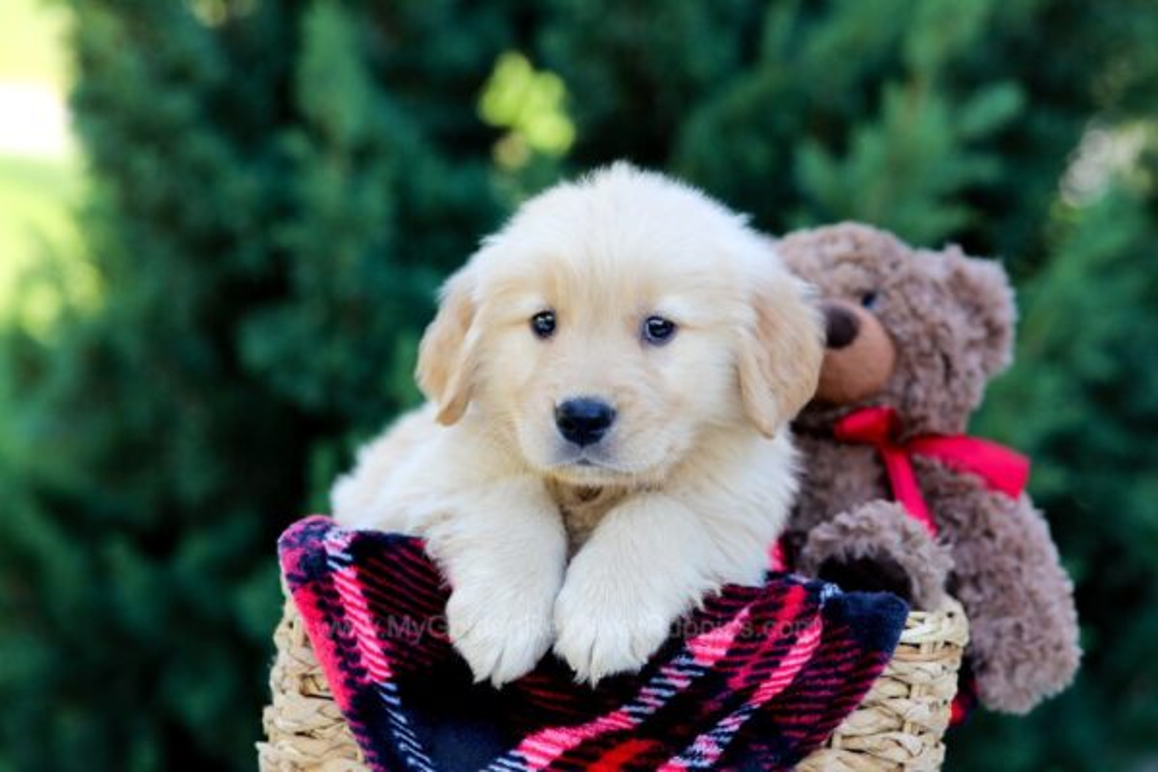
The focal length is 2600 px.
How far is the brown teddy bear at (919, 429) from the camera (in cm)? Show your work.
Opposite edges: (882, 229), (977, 699)
True size ≈ 20.1 cm
Size in the image = sqrt((977 - 882)^2 + (699 - 229)^2) = 480 px
Distance = focal length * true size / size in the image = 2600 * 20.1 / 480 = 108.9 cm
